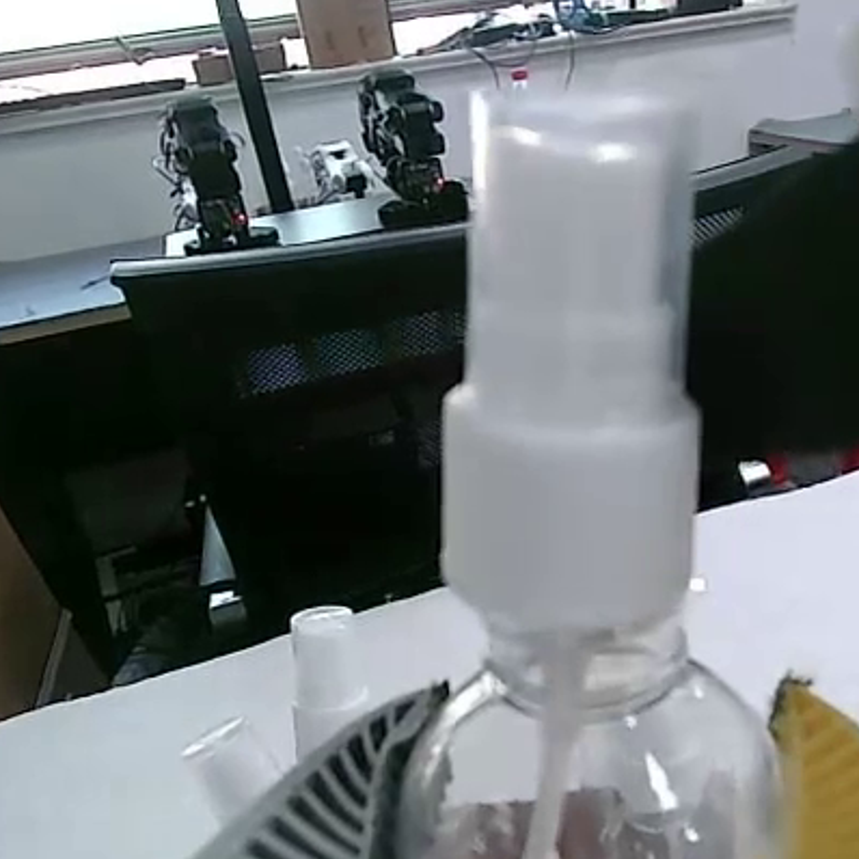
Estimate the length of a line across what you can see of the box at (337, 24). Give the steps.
Actual size ≈ 15.8 cm
Endpoints: (302, 29), (390, 17)
Size in pixels = √((390 − 302)² + (29 − 17)²) = 89 px
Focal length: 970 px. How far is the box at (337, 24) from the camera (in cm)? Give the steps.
Distance = focal length × actual size / size in pixels = 970 × 15.8 / 89 = 172.2 cm
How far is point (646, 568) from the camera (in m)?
0.110
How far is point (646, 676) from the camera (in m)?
0.119
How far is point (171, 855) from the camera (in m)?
0.355
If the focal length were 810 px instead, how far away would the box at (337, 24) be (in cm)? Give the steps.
Distance = focal length × actual size / size in pixels = 810 × 15.8 / 89 = 143.8 cm
